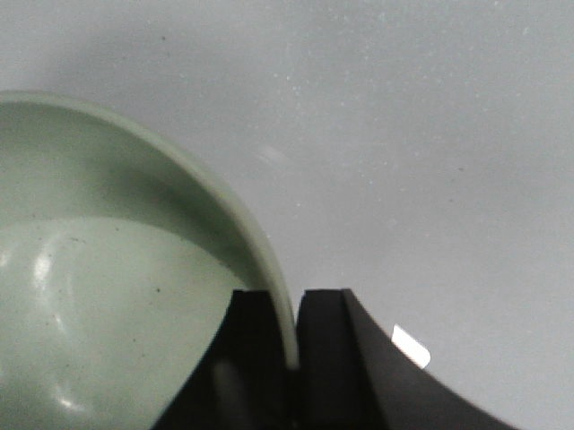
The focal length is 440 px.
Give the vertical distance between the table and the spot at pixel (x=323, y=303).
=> It's 54 mm up.
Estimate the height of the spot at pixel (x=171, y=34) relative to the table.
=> Its height is 0 mm.
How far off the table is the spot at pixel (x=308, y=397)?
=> Its height is 83 mm.
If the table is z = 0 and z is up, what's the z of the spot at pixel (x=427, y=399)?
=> It's 86 mm up.
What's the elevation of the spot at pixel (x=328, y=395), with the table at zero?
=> Its height is 82 mm.
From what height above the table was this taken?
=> It's 156 mm up.
